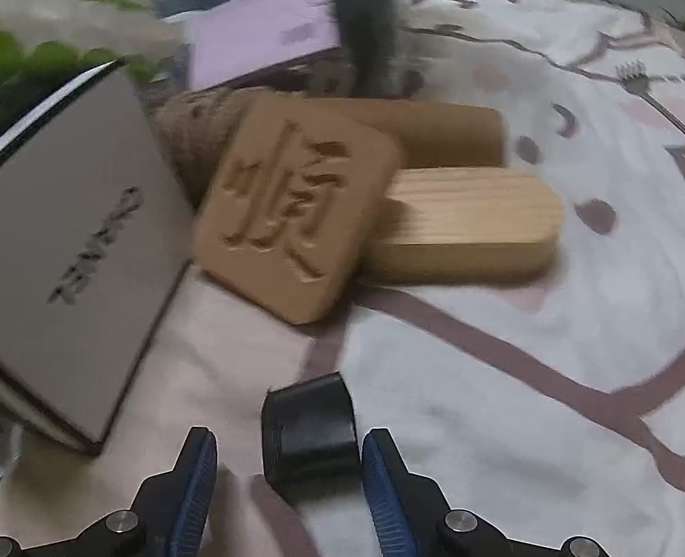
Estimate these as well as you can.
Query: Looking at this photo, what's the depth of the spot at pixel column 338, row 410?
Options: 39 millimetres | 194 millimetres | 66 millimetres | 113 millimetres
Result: 113 millimetres
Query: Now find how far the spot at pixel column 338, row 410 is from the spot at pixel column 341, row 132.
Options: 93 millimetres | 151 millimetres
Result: 93 millimetres
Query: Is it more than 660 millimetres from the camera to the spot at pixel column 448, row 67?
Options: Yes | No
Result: No
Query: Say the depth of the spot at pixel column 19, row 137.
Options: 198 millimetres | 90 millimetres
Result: 90 millimetres
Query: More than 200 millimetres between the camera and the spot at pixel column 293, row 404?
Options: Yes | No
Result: No
